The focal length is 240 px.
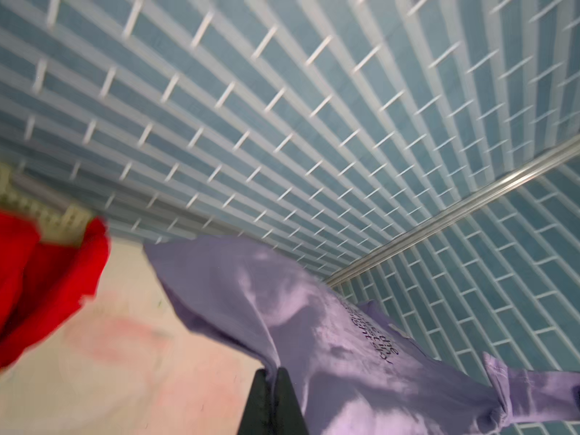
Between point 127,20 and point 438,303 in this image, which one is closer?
point 127,20

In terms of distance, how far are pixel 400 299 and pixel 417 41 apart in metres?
0.63

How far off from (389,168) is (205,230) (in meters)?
0.46

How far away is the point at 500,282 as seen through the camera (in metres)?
0.64

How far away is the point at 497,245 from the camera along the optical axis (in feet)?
2.18

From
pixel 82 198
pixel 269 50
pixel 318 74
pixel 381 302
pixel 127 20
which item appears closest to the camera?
pixel 127 20

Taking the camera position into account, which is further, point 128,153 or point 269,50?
point 128,153

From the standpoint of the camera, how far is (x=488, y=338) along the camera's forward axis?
617 mm

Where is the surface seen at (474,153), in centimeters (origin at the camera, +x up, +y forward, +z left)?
(13.8, 61.8, -43.0)

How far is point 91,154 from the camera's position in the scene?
0.36 m

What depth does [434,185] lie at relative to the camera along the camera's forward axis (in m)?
0.68

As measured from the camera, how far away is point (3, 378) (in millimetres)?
272

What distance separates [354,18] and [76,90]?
360 mm

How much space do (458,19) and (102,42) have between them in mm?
458

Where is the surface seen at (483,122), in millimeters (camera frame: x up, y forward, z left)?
(181, 550, -396)

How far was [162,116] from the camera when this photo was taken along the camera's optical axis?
348 mm

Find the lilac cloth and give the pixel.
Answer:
(326, 339)

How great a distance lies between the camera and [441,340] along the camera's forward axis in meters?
0.67
